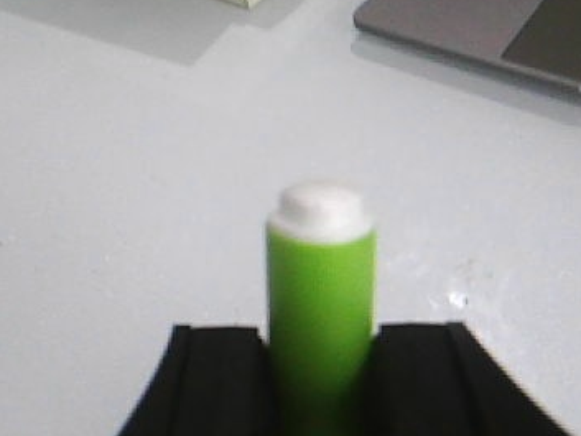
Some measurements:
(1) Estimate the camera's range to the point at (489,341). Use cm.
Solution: 29.3 cm
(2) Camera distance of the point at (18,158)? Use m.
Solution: 0.374 m
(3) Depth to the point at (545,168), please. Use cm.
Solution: 34.9 cm
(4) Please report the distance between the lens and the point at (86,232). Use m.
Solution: 0.341 m
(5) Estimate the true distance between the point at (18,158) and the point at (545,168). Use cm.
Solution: 23.6 cm
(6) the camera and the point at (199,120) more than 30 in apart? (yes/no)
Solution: no
